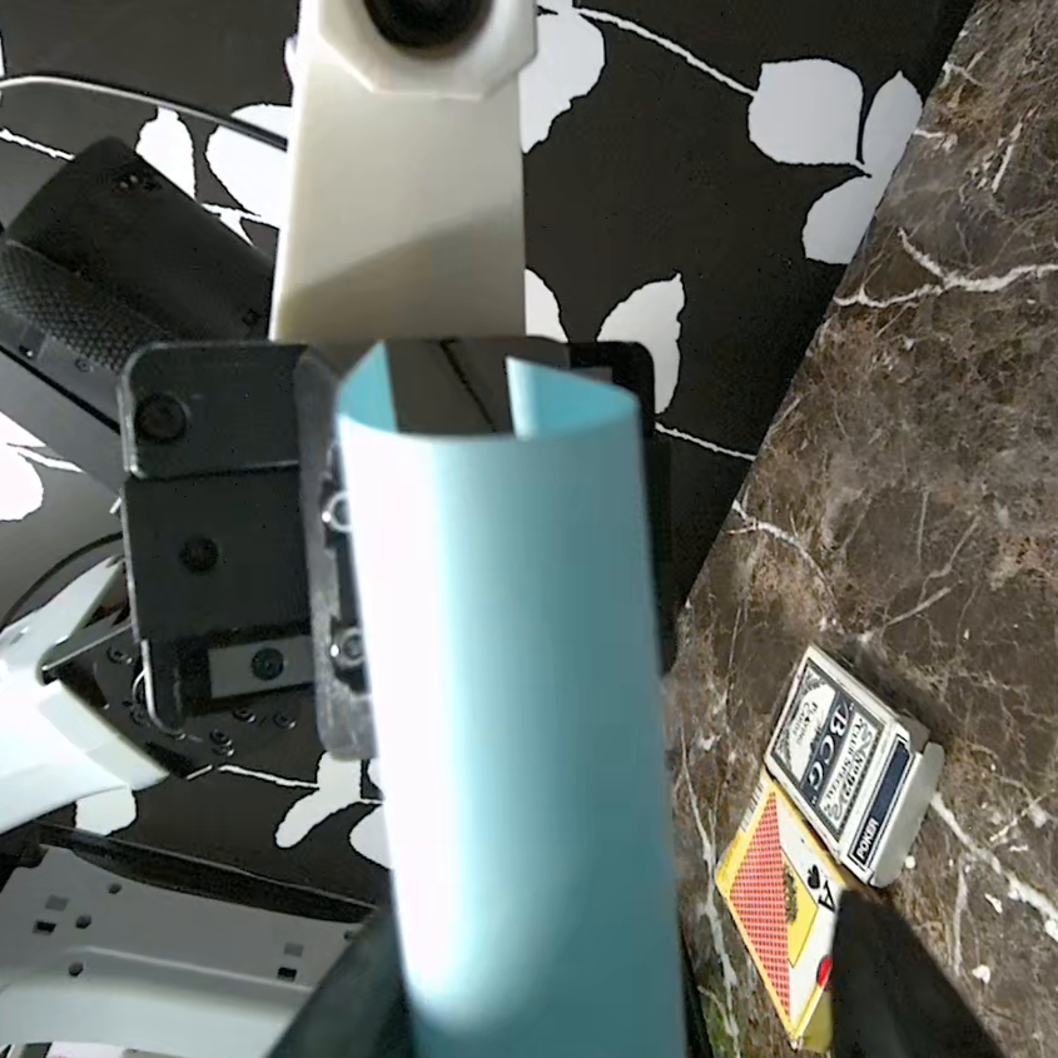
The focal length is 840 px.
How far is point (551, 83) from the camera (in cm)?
60.2
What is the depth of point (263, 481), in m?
0.140
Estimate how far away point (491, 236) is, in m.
0.151
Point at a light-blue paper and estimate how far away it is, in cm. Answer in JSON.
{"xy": [577, 957], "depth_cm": 6.9}
